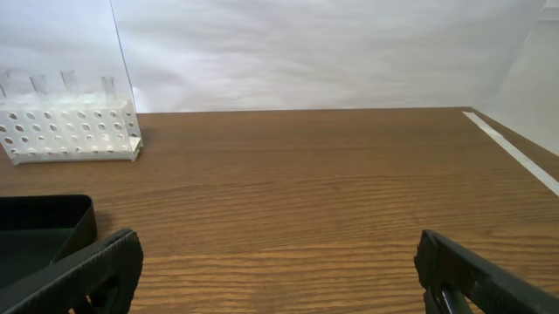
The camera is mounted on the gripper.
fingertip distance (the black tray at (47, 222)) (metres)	0.343
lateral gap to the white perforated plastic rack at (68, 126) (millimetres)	326 to the left
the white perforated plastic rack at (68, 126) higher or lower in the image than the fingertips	higher
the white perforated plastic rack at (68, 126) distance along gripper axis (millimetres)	281
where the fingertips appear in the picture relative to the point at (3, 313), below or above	above
